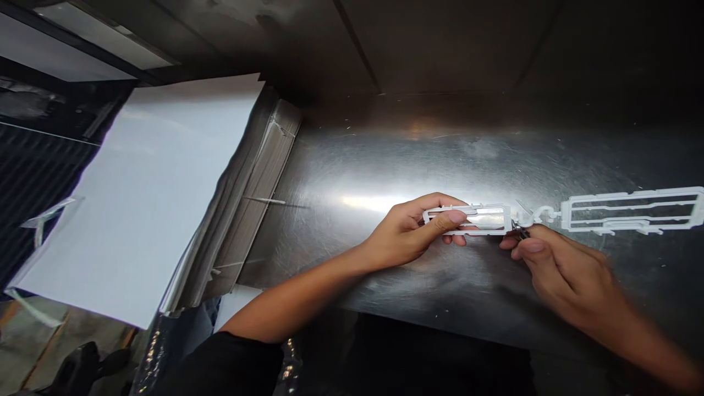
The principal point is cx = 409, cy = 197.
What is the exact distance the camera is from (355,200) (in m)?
0.318

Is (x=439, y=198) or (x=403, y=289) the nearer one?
(x=439, y=198)

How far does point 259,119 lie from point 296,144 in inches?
3.23

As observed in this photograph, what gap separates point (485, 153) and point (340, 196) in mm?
281

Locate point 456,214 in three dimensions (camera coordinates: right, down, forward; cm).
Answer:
(4.7, 2.3, 17.4)

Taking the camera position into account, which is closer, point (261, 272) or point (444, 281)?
point (444, 281)

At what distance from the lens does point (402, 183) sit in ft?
1.016

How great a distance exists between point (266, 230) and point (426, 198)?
0.347 metres

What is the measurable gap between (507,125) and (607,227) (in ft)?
0.838

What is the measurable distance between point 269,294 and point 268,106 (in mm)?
407

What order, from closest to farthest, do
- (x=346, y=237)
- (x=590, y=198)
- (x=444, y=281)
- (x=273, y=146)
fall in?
(x=590, y=198) < (x=444, y=281) < (x=346, y=237) < (x=273, y=146)

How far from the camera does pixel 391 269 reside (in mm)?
278

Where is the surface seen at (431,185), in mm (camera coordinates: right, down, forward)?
(38, -28, 300)

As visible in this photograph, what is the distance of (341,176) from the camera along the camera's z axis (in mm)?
336

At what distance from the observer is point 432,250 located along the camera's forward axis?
0.275 m

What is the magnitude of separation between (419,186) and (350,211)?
13.7cm

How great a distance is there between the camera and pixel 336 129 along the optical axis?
369 millimetres

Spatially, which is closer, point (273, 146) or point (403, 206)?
point (403, 206)

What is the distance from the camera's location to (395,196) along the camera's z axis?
0.306 metres

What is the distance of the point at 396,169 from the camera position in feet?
1.052

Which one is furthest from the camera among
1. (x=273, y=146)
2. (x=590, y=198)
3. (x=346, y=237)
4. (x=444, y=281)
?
(x=273, y=146)

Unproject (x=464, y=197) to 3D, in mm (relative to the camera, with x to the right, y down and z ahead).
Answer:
(90, -2, 286)

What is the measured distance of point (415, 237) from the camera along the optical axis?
175 millimetres
